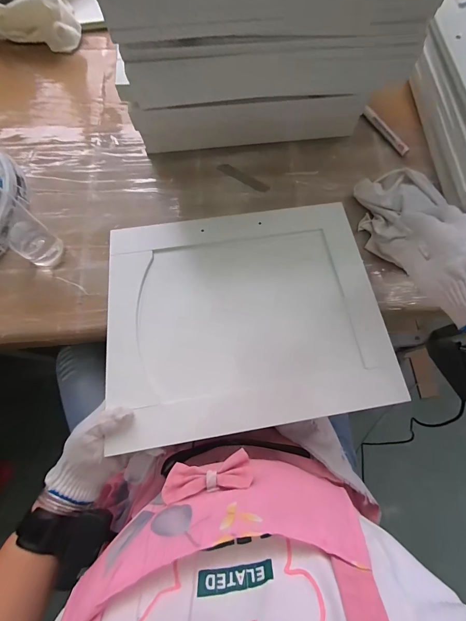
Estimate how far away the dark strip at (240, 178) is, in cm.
52.4
